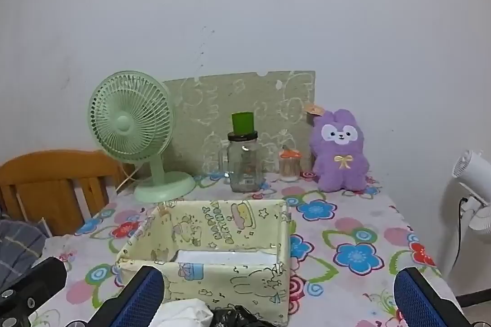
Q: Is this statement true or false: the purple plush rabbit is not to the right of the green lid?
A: false
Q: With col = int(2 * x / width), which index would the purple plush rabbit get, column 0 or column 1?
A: column 1
